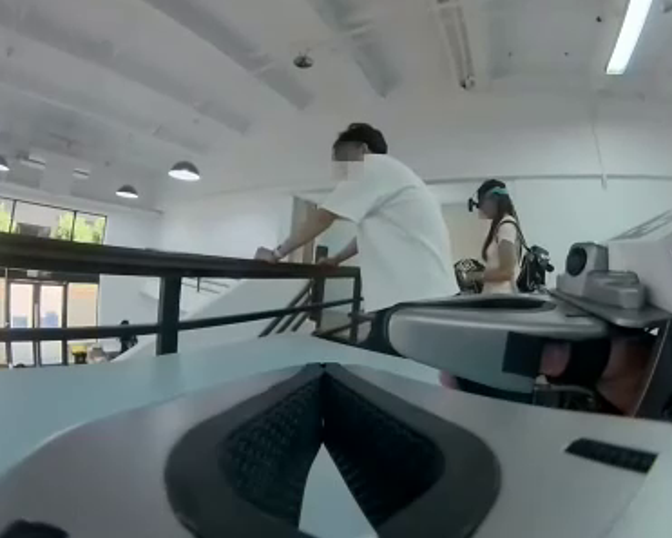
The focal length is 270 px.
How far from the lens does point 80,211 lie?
170.55 inches

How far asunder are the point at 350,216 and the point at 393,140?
9.241ft

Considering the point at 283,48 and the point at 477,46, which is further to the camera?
the point at 283,48

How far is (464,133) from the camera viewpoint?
286.5cm

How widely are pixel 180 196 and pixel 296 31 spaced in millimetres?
4757

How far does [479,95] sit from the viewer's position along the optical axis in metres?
2.720

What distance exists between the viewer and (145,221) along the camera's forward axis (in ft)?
18.392

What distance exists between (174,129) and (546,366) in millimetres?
5896

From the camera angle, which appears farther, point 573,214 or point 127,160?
point 127,160

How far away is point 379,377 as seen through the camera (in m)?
0.104

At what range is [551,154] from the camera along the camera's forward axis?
7.969 feet

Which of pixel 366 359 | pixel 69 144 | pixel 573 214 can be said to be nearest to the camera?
pixel 366 359

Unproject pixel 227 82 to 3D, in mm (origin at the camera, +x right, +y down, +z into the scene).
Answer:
(-1624, -2762, 3311)

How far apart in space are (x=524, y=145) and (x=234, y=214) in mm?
4764

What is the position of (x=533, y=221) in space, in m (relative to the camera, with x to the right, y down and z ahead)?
(2.184, -0.455, 2.647)

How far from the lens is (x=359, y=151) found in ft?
3.830

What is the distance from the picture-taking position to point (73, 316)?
14.881 feet

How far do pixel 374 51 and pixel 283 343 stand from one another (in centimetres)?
333.5

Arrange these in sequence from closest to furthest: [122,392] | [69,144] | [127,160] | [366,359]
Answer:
[122,392] < [366,359] < [69,144] < [127,160]

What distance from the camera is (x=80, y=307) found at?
476.3 cm

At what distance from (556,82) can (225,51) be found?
160.31 inches

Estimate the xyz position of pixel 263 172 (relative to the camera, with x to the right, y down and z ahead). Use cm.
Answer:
(-126.9, -166.7, 447.0)

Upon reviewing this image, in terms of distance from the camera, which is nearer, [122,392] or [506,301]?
[506,301]
